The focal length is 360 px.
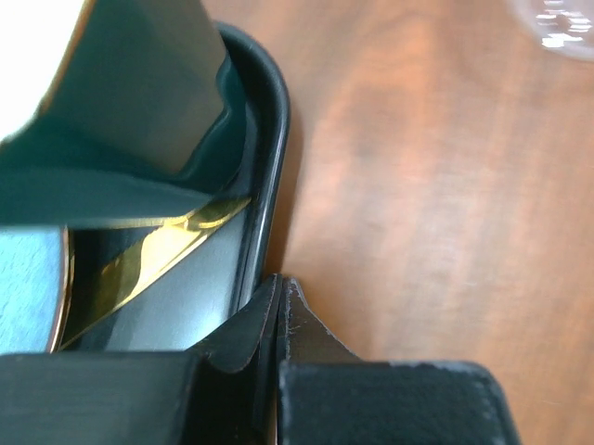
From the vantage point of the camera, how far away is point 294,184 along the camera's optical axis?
0.511ft

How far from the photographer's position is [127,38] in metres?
0.07

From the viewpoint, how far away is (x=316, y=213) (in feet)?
0.51

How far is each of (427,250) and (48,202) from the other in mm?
129

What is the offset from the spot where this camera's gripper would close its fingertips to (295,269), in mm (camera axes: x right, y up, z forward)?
(5, 6, 6)

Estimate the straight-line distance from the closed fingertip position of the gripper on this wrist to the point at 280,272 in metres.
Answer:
0.009

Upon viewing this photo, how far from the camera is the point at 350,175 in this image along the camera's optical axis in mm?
153

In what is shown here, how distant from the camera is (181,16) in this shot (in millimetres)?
83

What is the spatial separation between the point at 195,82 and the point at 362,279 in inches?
3.85

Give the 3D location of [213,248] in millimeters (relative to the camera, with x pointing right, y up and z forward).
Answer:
(-38, -10, 153)

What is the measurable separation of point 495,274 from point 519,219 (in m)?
0.02

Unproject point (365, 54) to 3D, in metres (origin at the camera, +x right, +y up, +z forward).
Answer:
(0.027, 0.073, 0.154)

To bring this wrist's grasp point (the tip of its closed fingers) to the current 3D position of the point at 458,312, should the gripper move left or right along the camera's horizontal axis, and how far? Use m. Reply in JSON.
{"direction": "right", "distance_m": 0.072}

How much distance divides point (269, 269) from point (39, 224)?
88 millimetres

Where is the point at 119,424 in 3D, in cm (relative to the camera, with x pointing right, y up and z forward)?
(-1.5, -1.6, 3.0)

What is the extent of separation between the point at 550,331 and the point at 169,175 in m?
0.15

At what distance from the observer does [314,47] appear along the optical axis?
0.16 m

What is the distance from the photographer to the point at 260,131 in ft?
0.50

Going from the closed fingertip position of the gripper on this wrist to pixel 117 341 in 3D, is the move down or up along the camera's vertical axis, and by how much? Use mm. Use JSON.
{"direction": "down", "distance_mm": 27}

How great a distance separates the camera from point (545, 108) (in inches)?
5.70

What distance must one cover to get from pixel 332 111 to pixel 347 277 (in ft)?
0.23

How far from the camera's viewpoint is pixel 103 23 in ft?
0.20
